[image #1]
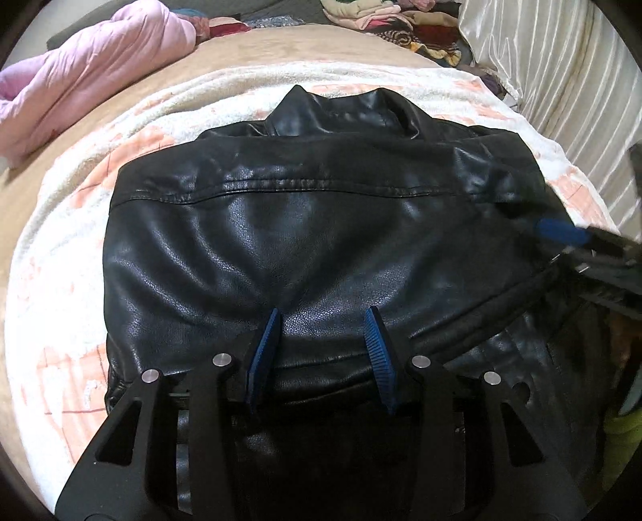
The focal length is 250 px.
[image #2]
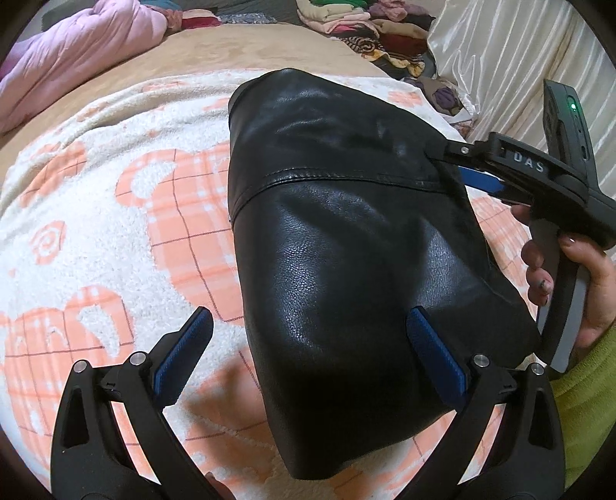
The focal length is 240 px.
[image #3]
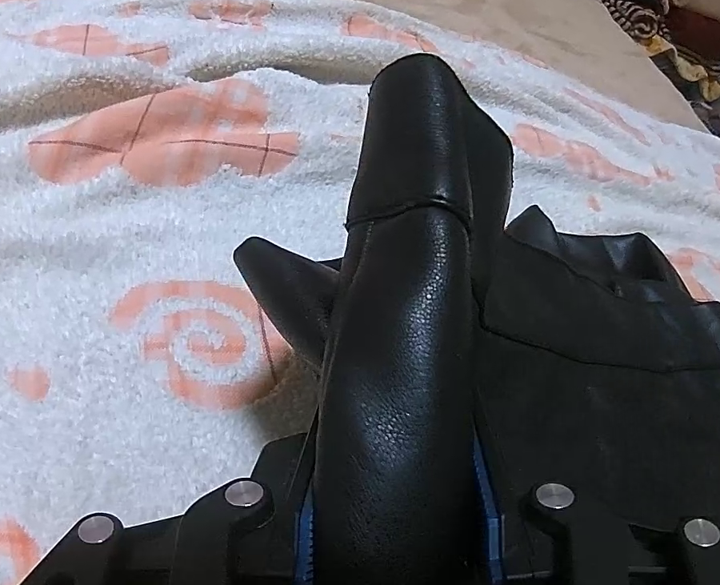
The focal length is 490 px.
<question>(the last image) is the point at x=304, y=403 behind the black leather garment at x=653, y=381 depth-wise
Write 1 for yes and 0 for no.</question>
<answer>0</answer>
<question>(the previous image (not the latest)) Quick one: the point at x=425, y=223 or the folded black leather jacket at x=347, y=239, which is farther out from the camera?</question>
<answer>point at x=425, y=223</answer>
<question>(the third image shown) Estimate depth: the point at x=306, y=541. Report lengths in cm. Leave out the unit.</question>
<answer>7.6</answer>
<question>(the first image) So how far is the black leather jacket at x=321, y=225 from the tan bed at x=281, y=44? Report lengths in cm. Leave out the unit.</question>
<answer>82.3</answer>
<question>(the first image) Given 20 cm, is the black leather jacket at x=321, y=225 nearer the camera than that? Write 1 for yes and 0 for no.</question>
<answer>1</answer>
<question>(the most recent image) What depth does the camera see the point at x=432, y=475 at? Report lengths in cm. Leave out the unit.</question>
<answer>8.2</answer>
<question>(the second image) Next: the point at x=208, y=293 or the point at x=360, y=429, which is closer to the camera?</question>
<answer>point at x=360, y=429</answer>
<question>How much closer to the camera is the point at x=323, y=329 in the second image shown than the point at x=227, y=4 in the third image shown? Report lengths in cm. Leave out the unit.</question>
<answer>24.7</answer>
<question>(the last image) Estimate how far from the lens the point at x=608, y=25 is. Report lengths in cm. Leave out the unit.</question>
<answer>91.8</answer>
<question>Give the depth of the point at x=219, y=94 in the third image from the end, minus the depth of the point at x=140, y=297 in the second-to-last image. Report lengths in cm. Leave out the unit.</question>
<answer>12.0</answer>
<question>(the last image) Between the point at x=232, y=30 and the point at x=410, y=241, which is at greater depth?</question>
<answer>point at x=232, y=30</answer>
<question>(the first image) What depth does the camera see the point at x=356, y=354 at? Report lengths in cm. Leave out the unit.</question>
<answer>11.0</answer>
